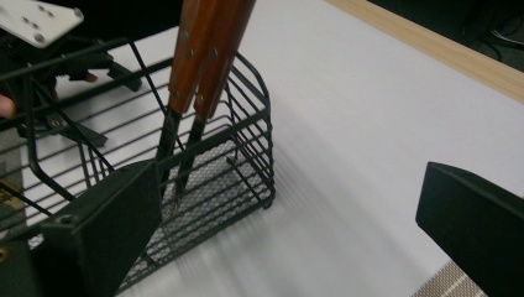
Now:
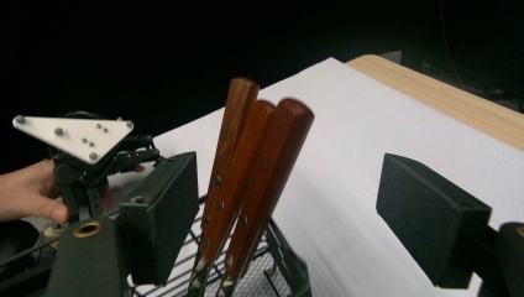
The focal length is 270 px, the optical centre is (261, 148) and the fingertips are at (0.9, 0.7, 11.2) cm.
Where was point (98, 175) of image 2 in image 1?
[45, 70]
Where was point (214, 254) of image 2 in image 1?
[183, 106]
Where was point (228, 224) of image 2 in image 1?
[196, 70]
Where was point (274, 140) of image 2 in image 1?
out of view
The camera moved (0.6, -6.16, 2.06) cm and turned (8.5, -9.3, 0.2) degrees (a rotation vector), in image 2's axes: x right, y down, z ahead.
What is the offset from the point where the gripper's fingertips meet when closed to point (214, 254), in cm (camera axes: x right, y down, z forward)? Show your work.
In image 1: (183, 106)
Lens distortion: small
With the camera's turn undone = (183, 106) rotated by (-8.5, 9.3, -0.2) degrees = (229, 147)
Parallax in y = 147 - 254 = -107 px
Pixels from centre = 147 - 148 = -1 px
Depth = (focal length * move down - pixels from centre * move ahead) / parallax = (270 * (-6.16) - (-1) * 2.06) / (-107) = (-1663.2 - (-2.06)) / (-107) = -1661.14 / (-107) = 15.5 cm
Right of the camera = (x - centre x) * depth / focal length = (214 - 261) * 15.5 / 270 = -2.7 cm
Down from the camera = (y - centre y) * depth / focal length = (254 - 148) * 15.5 / 270 = 6.1 cm
From the fingertips = (right, down, depth) - fingertips = (-2.7, 6.1, 15.5) - (0.9, 0.7, 11.2) = (-3.6, 5.4, 4.3) cm
Would closing now pinch that exact spot? no
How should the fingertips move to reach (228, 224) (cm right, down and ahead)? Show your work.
In image 1: (196, 70)
Lens distortion: small
With the camera's turn undone = (196, 70) rotated by (-8.5, 9.3, -0.2) degrees = (242, 113)
Parallax in y = 113 - 224 = -111 px
Pixels from centre = 113 - 148 = -35 px
Depth = (focal length * move down - pixels from centre * move ahead) / parallax = (270 * (-6.16) - (-35) * 2.06) / (-111) = (-1663.2 - (-72.1)) / (-111) = -1591.1 / (-111) = 14.3 cm
Right of the camera = (x - centre x) * depth / focal length = (228 - 261) * 14.3 / 270 = -1.7 cm
Down from the camera = (y - centre y) * depth / focal length = (224 - 148) * 14.3 / 270 = 4.0 cm
From the fingertips = (right, down, depth) - fingertips = (-1.7, 4.0, 14.3) - (0.9, 0.7, 11.2) = (-2.6, 3.3, 3.1) cm
Would closing now pinch that exact spot? no
